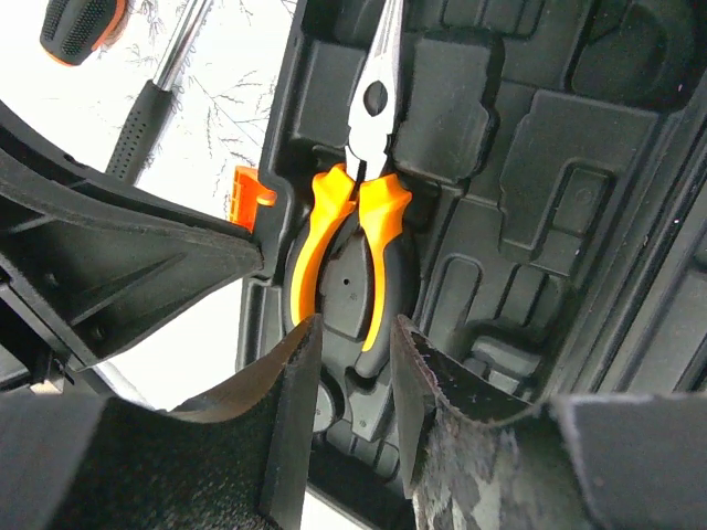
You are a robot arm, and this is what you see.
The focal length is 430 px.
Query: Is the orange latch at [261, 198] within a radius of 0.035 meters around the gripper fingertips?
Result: no
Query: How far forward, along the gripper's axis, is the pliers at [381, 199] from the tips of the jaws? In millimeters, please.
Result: Around 47 millimeters forward.
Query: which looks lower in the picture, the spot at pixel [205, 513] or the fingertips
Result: In the picture, the spot at pixel [205, 513] appears lower than the fingertips.
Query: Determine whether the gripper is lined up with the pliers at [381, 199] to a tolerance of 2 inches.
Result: yes
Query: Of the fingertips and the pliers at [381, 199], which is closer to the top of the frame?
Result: The pliers at [381, 199] is closer to the top edge than the fingertips.
